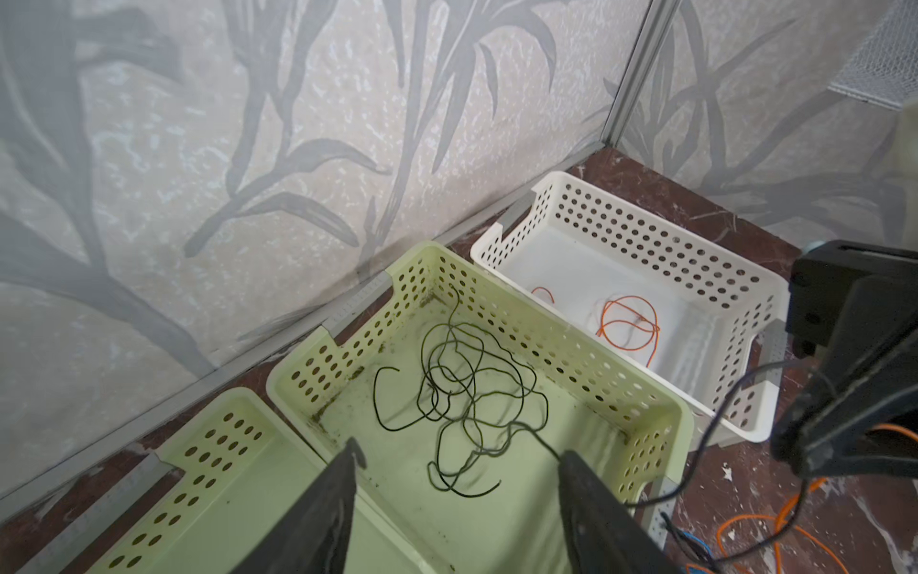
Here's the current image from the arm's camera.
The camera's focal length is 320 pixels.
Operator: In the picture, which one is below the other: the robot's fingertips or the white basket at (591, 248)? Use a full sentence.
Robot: In the picture, the robot's fingertips are below the white basket at (591, 248).
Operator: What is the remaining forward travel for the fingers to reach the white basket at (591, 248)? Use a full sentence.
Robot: The axial distance from the jaws to the white basket at (591, 248) is 0.391 meters.
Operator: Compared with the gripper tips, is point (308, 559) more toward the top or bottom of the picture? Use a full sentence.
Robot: Point (308, 559) is nearer the bottom of the picture than the gripper tips.
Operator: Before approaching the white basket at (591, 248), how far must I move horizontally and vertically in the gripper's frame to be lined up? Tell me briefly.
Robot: Go 0.200 meters right and 0.082 meters down.
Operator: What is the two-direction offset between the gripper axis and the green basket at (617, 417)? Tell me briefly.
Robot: Go 0.161 meters right and 0.169 meters down.
